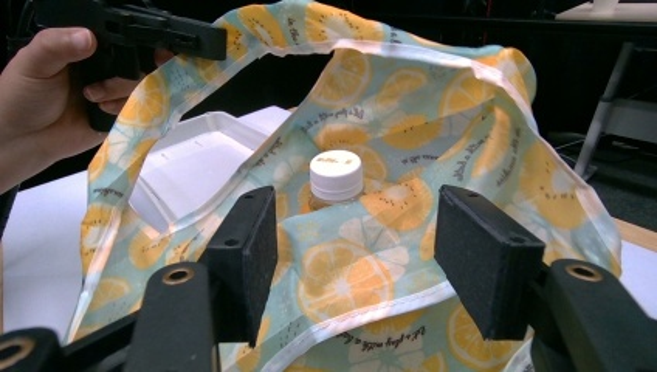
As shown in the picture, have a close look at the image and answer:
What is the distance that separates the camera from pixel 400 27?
1222mm

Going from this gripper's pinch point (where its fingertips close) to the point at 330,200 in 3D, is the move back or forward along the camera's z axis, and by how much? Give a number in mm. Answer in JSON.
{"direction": "forward", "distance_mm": 79}

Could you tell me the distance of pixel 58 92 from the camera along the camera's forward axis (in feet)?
0.842

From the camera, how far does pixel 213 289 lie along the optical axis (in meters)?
0.066

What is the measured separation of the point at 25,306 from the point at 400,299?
39.4 cm

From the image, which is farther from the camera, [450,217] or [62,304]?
[62,304]

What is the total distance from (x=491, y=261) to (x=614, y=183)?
1920 mm

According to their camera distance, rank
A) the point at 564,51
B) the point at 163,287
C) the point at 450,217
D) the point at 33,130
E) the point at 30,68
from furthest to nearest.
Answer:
the point at 564,51 → the point at 33,130 → the point at 30,68 → the point at 450,217 → the point at 163,287

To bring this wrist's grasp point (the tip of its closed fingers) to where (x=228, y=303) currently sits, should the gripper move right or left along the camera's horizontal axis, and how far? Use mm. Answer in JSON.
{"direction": "left", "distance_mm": 30}

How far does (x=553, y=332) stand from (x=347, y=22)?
7.85 inches

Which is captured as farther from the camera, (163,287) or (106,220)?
(106,220)

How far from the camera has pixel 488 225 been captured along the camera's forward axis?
0.075m

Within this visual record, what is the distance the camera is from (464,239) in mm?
84

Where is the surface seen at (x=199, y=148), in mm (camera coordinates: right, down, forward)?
(-236, -69, 616)

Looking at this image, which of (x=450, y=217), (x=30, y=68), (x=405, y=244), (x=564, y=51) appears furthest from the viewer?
(x=564, y=51)

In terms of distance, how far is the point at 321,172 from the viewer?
0.184 m

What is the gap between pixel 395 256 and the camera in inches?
6.99

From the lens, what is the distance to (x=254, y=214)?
84 millimetres

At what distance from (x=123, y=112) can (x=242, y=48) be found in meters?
0.104

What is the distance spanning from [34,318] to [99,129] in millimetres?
201

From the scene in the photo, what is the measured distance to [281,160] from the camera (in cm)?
23.6

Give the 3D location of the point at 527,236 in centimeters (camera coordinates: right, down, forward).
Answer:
(4.2, 1.1, 7.1)

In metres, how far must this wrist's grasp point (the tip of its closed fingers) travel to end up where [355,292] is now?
0.069

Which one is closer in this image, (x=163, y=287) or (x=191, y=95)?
(x=163, y=287)

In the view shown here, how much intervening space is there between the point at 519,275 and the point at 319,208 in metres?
0.133

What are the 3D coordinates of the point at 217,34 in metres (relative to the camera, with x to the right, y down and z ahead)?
(-0.081, -0.111, 0.246)

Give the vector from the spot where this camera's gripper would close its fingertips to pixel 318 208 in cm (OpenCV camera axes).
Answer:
(-1.4, 0.7, 8.6)
